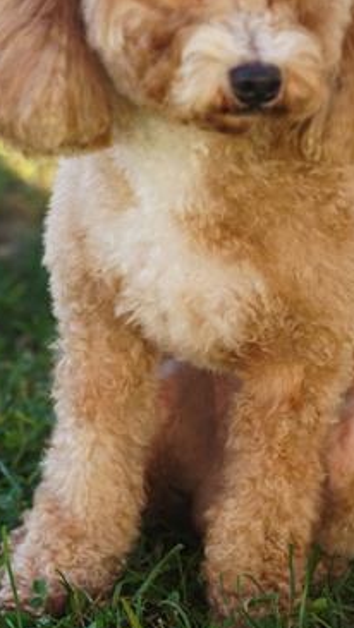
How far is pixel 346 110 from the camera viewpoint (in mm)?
2297

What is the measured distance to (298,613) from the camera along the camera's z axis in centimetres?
255

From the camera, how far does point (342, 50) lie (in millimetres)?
2313

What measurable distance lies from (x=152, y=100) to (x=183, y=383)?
0.68 meters

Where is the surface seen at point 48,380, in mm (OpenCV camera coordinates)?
(-244, 126, 3364)

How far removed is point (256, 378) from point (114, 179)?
1.14ft

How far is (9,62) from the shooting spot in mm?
2295

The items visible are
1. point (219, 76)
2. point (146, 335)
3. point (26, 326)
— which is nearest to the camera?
point (219, 76)

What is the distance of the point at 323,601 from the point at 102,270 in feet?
1.90

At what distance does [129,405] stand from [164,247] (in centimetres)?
31

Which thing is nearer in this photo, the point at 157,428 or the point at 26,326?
the point at 157,428

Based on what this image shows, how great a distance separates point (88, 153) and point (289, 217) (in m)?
0.29

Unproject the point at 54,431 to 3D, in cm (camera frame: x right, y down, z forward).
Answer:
(-20, 19, 282)

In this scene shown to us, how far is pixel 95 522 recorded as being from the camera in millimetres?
2640

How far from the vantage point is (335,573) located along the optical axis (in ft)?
8.94

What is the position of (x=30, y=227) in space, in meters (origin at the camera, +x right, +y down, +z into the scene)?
(-0.34, -0.20, 4.09)

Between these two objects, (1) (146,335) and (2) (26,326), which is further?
(2) (26,326)

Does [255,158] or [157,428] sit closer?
[255,158]

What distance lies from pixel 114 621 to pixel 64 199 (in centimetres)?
62

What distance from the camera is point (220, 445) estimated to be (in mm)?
2770

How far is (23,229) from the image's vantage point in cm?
408

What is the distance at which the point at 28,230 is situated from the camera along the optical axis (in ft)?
13.3

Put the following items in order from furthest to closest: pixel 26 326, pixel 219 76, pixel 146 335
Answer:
pixel 26 326
pixel 146 335
pixel 219 76
